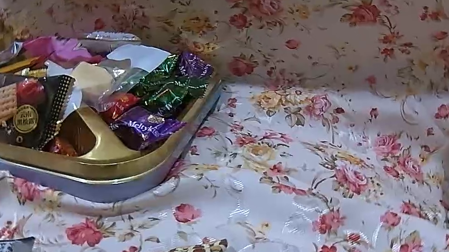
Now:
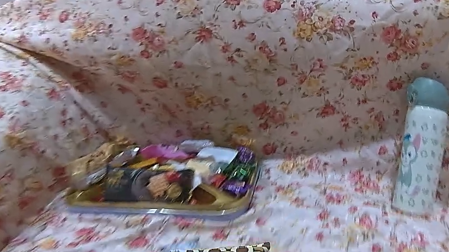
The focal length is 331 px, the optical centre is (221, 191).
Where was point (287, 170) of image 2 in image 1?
[267, 107]
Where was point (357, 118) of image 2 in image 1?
[410, 44]
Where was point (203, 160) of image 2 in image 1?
[109, 66]
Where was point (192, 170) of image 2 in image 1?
[69, 79]
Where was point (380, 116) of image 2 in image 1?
out of view
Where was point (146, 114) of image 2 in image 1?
out of view
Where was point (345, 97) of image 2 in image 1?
out of view
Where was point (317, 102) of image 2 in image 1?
out of view
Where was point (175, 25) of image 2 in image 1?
out of view
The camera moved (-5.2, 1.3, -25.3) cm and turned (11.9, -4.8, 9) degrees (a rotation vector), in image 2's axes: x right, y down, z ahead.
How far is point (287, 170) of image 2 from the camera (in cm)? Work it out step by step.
Same point in image 1: (267, 107)
Lens distortion: small
With the camera's turn undone = (267, 107) rotated by (-11.9, 4.8, -9) degrees = (285, 168)
Parallax in x = 285 - 287 = -2 px, too small to triangulate
Depth ~ 56.2 cm
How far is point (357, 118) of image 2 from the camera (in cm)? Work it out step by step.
Same point in image 1: (410, 44)
Lens distortion: too large to triangulate
Depth ~ 49.3 cm
